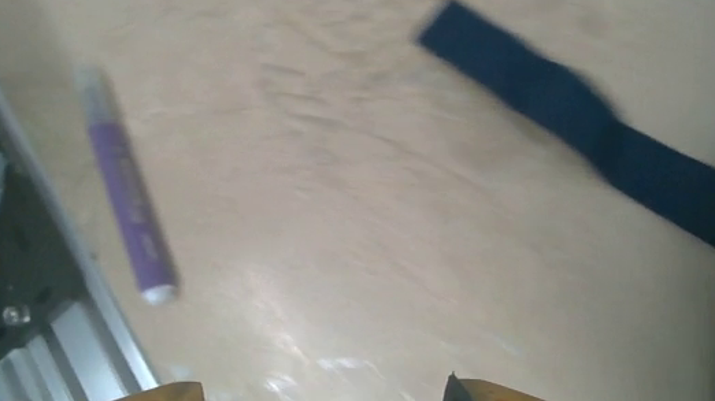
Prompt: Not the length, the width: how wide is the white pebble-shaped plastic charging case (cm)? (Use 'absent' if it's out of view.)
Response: absent

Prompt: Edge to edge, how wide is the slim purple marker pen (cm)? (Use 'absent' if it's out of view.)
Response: 1.9 cm.

